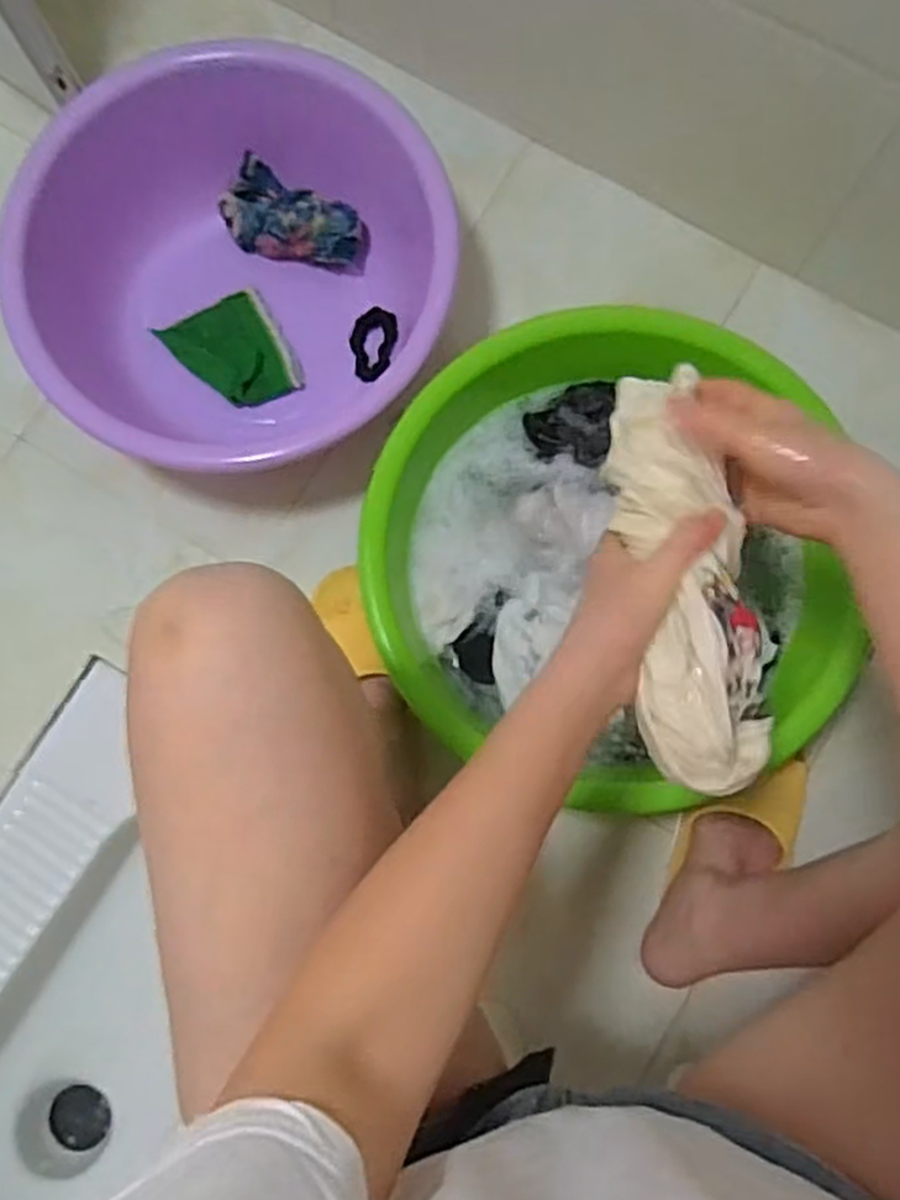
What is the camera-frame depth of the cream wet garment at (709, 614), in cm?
50.4
